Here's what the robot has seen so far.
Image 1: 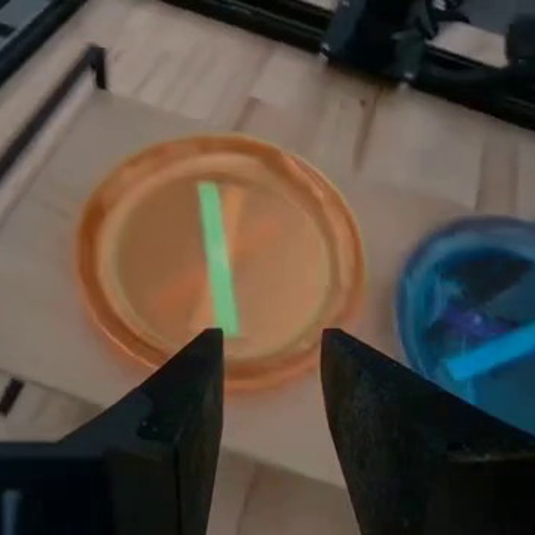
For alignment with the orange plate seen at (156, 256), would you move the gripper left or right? Left.
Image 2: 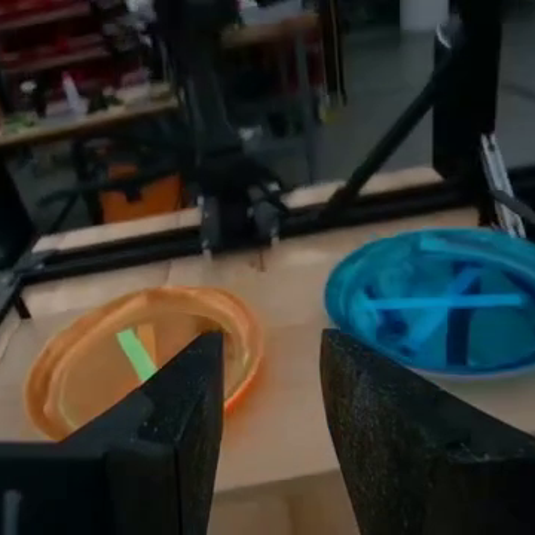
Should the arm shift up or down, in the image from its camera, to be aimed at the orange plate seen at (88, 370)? Down.
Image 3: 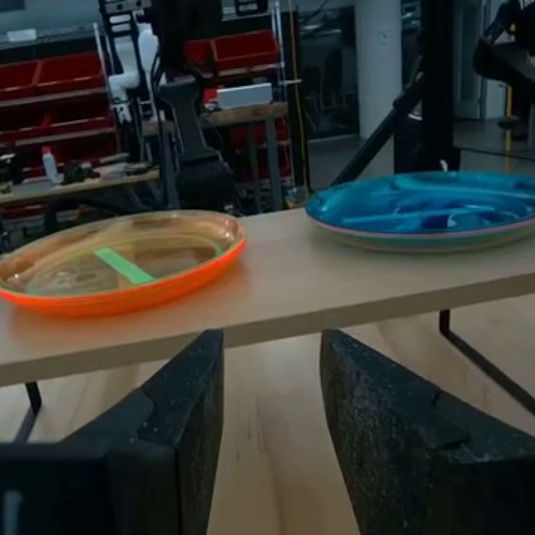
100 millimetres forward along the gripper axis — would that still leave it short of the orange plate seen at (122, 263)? Yes.
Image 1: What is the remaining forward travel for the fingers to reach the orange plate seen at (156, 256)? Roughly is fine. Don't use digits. One hundred fifty-four millimetres.
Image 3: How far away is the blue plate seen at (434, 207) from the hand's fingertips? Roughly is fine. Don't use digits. Two hundred sixty-eight millimetres.
